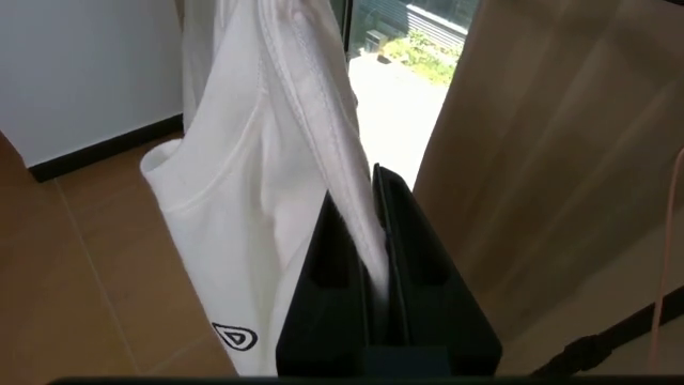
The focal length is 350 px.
Input: camera to the point at <160, 133> distance pls
Answer in a sentence.
Output: The camera's distance to the point at <160, 133> comes out to 5.8 ft.
Input: camera to the point at <12, 208> distance pls
Answer in a sentence.
Output: The camera's distance to the point at <12, 208> comes out to 4.7 ft.
Input: camera to the point at <29, 348> distance pls
Answer in a sentence.
Output: The camera's distance to the point at <29, 348> comes out to 3.6 ft.
Input: camera to the point at <121, 186> distance pls
Answer in a sentence.
Output: The camera's distance to the point at <121, 186> comes out to 5.1 ft.
Input: camera to the point at <171, 266> distance pls
Answer in a sentence.
Output: The camera's distance to the point at <171, 266> comes out to 4.3 ft.
Input: camera to the point at <43, 226> distance pls
Answer in a sentence.
Output: The camera's distance to the point at <43, 226> comes out to 4.5 ft.
